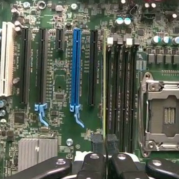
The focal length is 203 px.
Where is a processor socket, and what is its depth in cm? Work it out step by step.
Location: (171, 114)
Edges: (169, 81), (169, 150)
Span in the image = 150 - 81 = 69 px
Physical span ≈ 8.5 cm
Distance from the camera = focal length · physical span / span in the image = 203 · 8.5 / 69 = 25.0 cm
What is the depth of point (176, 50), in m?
0.253
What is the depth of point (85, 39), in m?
0.251
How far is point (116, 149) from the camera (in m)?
0.115
